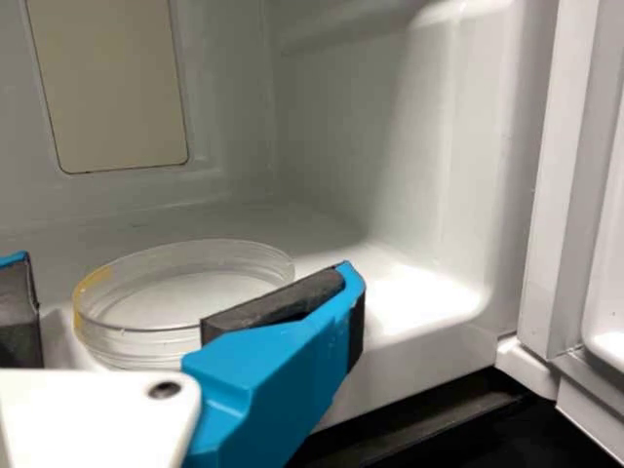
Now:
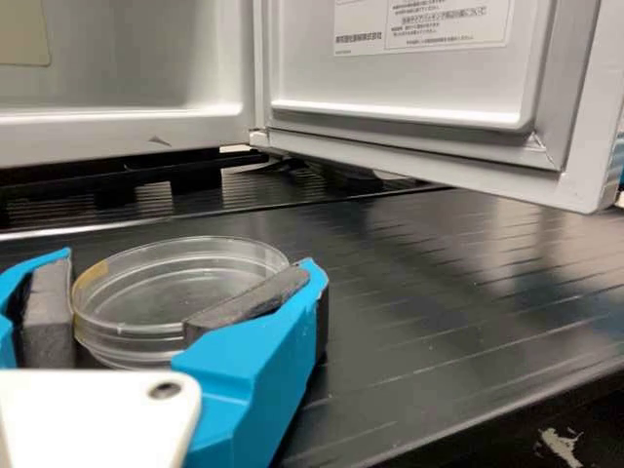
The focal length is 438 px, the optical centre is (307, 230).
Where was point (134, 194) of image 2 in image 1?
out of view
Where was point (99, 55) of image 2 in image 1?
[255, 142]
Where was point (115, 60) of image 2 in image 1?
[275, 148]
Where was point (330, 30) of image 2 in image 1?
out of view
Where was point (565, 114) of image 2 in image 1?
out of view
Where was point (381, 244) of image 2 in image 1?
out of view
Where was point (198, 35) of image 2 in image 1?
[399, 130]
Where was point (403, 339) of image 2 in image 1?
out of view
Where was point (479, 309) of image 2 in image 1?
out of view
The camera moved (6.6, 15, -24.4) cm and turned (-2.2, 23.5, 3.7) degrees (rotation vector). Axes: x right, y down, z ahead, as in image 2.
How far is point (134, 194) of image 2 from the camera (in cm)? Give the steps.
Same point in image 1: out of view, so can't triangulate
Estimated depth ~ 40.0 cm
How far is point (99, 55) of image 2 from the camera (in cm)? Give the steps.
Same point in image 1: (255, 142)
Lens distortion: small
With the camera's turn undone = (255, 142) rotated by (2.2, -23.5, -3.7) degrees = (42, 120)
Parallax in y = 120 - 55 = 65 px
Pixels from centre = 120 - 230 = -110 px
Depth = (focal length * move down - pixels from centre * move ahead) / parallax = (438 * 15 - (-110) * (-24.4)) / 65 = (6570 - 2684) / 65 = 3886 / 65 = 59.8 cm
